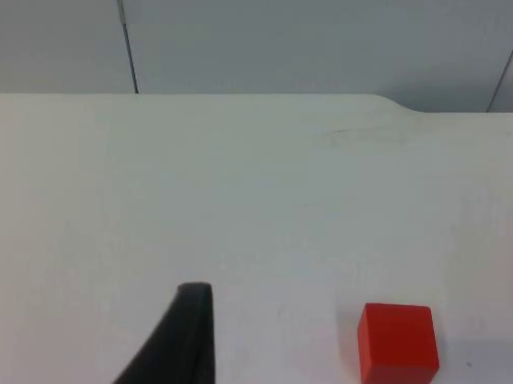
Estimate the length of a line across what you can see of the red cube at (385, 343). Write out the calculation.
Physical size: about 5.9 cm
Endpoints: (358, 343), (435, 343)
Size in the image = 435 - 358 = 77 px
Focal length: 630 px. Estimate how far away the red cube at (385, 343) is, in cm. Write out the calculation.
Distance from the camera = focal length * physical size / size in the image = 630 * 5.9 / 77 = 48.3 cm
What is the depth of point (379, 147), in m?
0.662
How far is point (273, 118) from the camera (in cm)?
69.0
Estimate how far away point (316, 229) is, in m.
0.592
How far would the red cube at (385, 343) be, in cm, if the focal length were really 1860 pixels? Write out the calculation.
Distance from the camera = focal length * physical size / size in the image = 1860 * 5.9 / 77 = 142.5 cm
